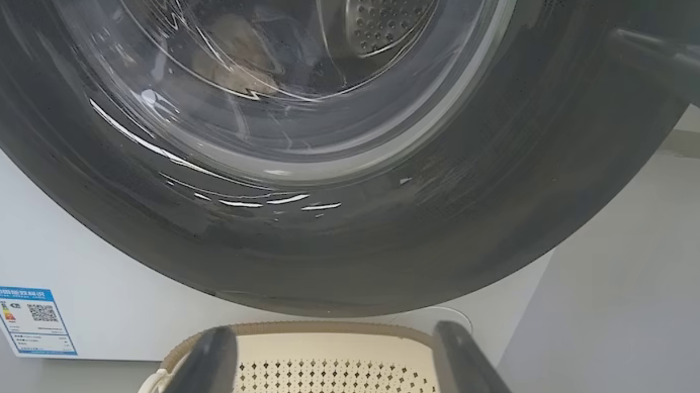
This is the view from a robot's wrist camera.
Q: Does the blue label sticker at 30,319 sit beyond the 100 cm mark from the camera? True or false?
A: false
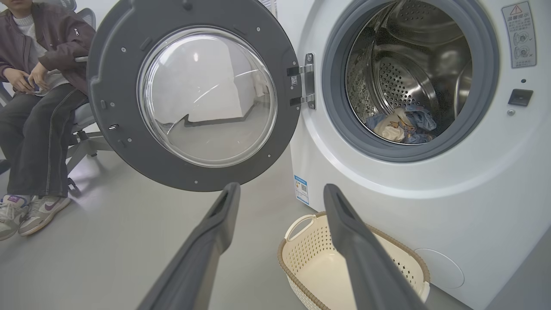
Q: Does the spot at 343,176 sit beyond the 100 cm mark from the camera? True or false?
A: false
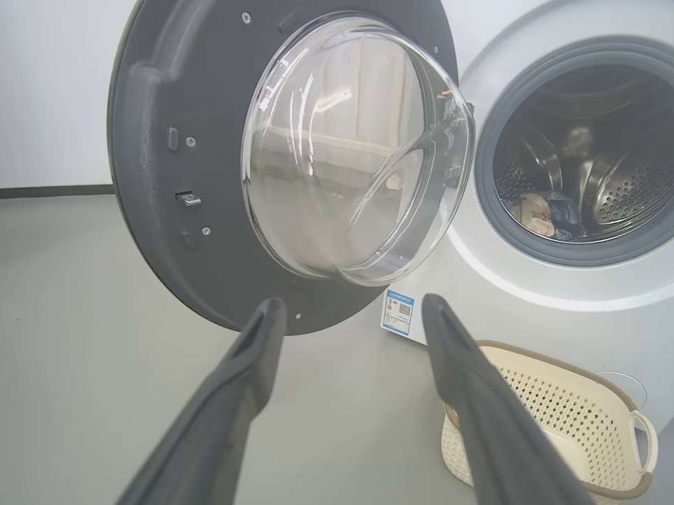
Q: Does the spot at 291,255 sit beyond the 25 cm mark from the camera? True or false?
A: true
